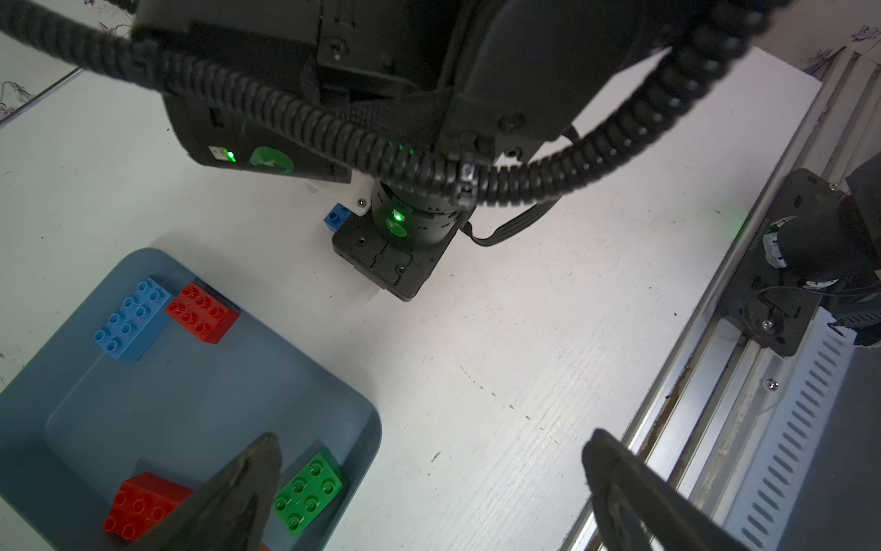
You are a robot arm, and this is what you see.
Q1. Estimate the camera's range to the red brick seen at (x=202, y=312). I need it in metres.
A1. 0.278 metres.

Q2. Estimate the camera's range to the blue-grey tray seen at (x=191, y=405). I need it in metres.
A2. 0.274 metres.

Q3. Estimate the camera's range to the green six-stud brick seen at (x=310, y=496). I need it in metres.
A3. 0.237 metres.

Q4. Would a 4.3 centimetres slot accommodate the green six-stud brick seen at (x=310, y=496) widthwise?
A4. Yes.

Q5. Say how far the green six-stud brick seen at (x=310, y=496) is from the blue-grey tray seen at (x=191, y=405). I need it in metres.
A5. 0.136 metres.

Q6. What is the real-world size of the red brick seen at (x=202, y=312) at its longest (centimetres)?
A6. 5.2 centimetres.

